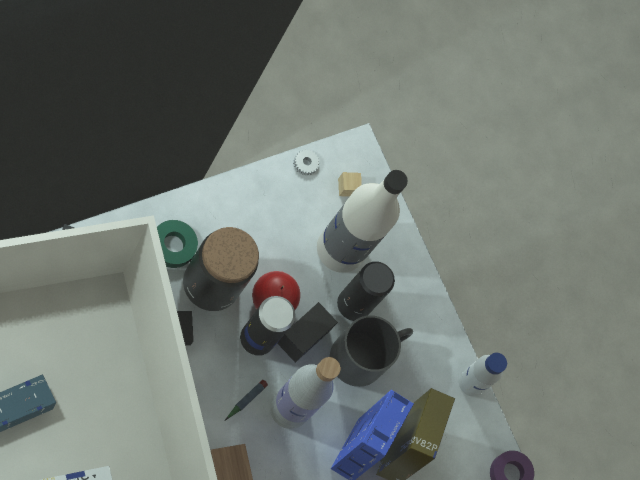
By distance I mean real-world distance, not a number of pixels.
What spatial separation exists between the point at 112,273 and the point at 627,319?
1.577 metres

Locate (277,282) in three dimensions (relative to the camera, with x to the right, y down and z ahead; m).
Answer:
(-0.062, 0.062, 2.878)

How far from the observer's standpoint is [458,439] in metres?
2.940

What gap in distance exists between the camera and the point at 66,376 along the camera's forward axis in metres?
2.817

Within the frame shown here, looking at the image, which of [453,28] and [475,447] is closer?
[475,447]

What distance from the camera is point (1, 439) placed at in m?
2.765

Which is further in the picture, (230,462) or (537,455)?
(537,455)

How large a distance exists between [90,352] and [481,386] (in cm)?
57.7

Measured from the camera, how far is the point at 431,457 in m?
2.735

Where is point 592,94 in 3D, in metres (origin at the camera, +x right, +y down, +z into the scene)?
(0.594, -0.317, 4.292)

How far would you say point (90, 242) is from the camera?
8.884 feet

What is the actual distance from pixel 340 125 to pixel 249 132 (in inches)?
7.77

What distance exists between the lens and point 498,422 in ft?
9.727

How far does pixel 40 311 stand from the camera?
2.839 meters

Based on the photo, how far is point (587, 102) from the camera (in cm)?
428.3

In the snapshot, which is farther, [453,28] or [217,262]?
[453,28]

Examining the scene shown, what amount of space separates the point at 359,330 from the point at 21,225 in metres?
0.999
